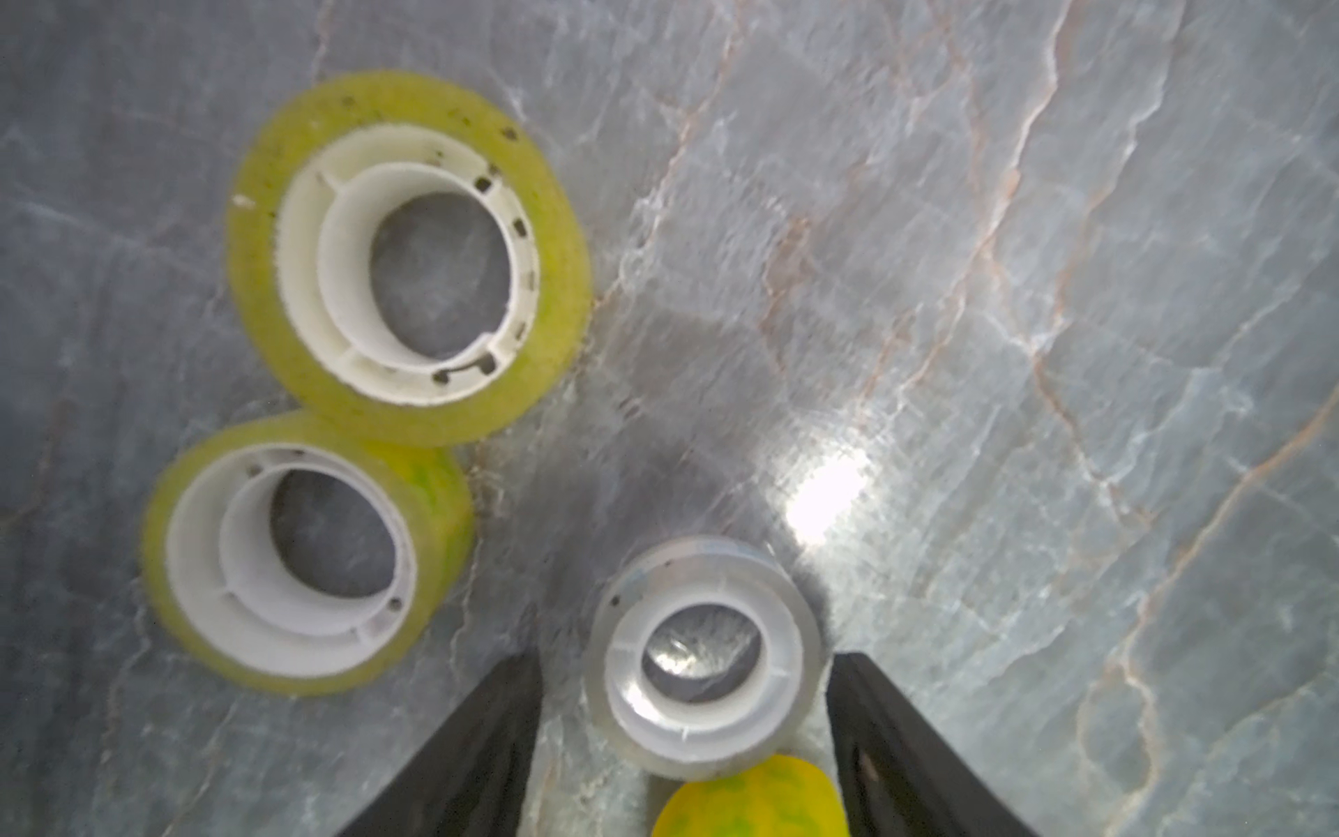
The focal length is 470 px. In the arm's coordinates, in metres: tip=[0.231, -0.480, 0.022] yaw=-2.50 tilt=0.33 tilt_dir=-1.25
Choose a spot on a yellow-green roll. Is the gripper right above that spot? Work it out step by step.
Yellow-green roll: pixel (750, 797)
Where the gripper would land: (674, 664)
Offset right in the image ≈ 0.015 m
Offset up in the image ≈ -0.022 m
Image right, in the arm's axes = (cos(yaw), sin(yaw)) = (cos(-2.50), sin(-2.50)) = (-0.801, -0.598)
Image up, in the arm's axes = (-sin(yaw), cos(yaw)) = (0.598, -0.801)
Move = offset right × image right + offset up × image up = 0.015 × (-0.801, -0.598) + (-0.022) × (0.598, -0.801) = (-0.025, 0.009) m
Target = tip + move = (0.231, -0.480) + (-0.025, 0.009) = (0.206, -0.471) m
Length of the move = √((-0.025)² + 0.009²) = 0.027 m
Lined up (within 0.02 m)? 0.027 ≥ 0.02, so no
